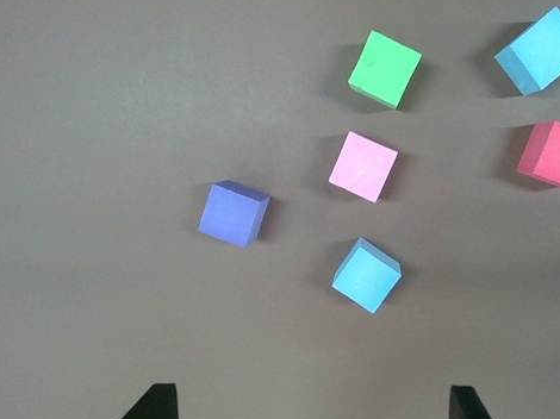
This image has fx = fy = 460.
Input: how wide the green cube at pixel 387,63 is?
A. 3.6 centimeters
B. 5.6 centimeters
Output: B
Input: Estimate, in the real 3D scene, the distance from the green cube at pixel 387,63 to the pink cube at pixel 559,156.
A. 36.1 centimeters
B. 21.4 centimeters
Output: B
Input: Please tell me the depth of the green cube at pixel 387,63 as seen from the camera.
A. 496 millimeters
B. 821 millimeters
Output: A
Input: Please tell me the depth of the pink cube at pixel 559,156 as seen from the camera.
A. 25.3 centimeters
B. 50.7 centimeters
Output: B
